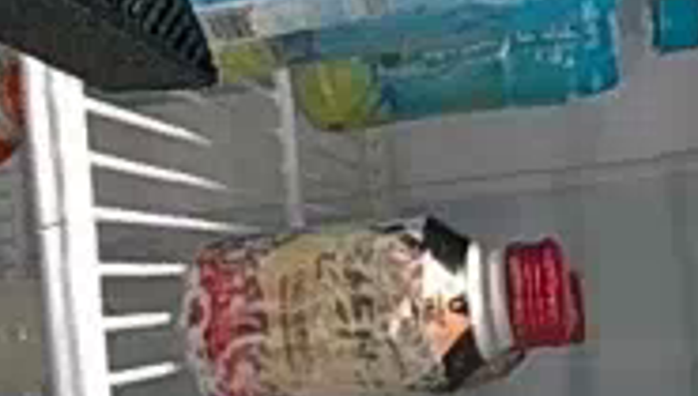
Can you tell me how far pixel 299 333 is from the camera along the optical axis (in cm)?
27.7

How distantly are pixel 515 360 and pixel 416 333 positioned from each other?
0.042 meters

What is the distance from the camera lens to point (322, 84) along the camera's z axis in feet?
1.392

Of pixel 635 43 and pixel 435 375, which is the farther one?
pixel 635 43

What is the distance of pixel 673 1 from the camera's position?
1.260 feet

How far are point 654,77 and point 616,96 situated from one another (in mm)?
28

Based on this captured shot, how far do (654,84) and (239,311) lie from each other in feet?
1.178

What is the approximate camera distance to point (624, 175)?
21.20 inches

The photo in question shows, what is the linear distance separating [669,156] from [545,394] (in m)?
0.183

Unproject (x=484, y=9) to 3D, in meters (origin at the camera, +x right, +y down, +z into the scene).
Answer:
(0.047, -0.064, 0.284)

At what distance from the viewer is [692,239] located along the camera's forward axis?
52.2 cm

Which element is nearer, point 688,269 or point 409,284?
point 409,284

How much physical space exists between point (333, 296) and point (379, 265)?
0.018 meters

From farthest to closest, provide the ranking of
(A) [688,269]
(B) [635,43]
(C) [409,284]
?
(A) [688,269] → (B) [635,43] → (C) [409,284]

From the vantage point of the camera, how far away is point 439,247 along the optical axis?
0.907ft

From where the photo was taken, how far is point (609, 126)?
1.759ft

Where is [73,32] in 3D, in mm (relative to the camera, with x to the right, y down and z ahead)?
(-46, -28, 156)

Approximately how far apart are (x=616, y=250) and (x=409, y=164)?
0.510 ft

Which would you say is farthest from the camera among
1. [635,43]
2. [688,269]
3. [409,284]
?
[688,269]

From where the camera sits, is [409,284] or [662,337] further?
[662,337]

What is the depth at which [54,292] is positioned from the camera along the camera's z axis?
0.822ft

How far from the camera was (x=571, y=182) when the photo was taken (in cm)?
54.8

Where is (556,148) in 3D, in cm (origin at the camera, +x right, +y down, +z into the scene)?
(14.1, -3.4, 54.7)
